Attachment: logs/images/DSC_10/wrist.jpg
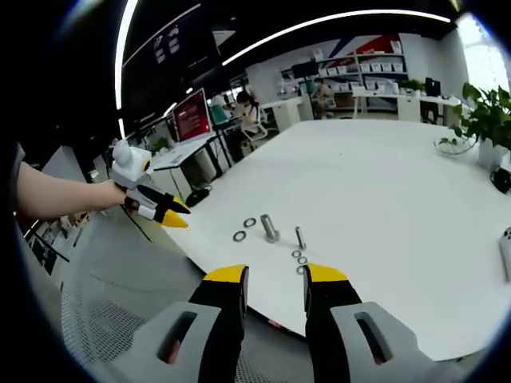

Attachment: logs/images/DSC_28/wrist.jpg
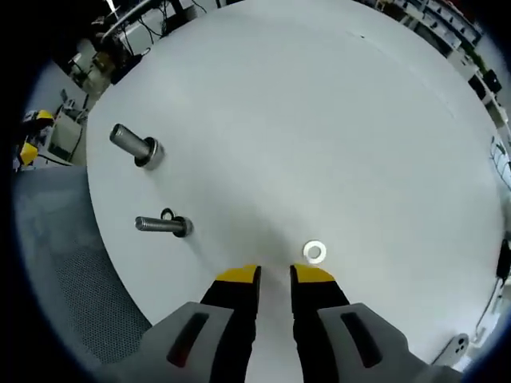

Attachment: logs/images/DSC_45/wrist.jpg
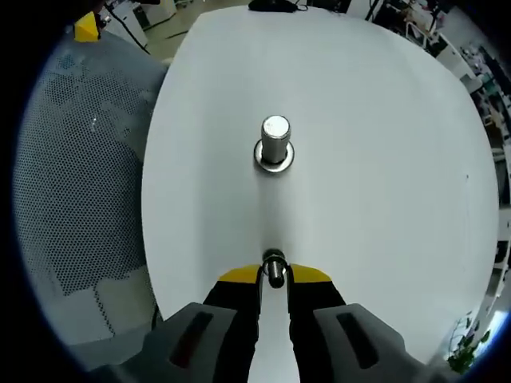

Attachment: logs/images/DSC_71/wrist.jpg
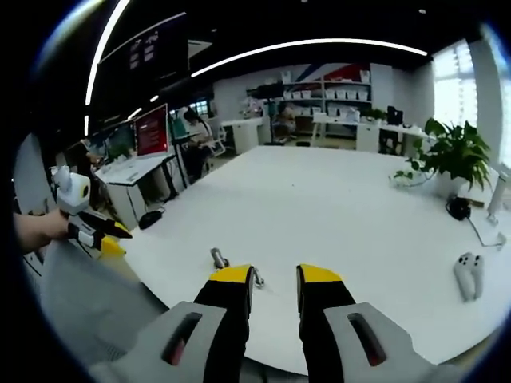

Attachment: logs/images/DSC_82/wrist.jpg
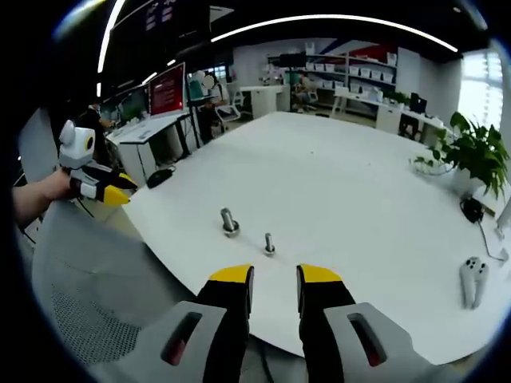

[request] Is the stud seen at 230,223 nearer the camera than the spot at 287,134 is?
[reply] yep
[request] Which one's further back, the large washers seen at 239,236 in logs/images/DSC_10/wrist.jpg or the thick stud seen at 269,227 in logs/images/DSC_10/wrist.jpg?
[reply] the large washers
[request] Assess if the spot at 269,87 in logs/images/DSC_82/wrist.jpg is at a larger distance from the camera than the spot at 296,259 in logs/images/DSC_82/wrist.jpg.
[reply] yep
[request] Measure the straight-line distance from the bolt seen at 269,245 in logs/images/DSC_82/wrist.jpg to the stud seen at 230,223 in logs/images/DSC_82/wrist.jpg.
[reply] around 9 cm
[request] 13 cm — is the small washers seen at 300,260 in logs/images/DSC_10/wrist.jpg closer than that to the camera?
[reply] nope
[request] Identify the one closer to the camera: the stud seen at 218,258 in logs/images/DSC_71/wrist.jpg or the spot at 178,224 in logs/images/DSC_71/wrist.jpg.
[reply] the stud seen at 218,258 in logs/images/DSC_71/wrist.jpg
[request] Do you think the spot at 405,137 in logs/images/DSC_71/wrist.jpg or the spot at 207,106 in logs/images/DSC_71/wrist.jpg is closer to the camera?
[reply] the spot at 405,137 in logs/images/DSC_71/wrist.jpg
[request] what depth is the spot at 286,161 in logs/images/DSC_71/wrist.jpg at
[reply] around 92 cm
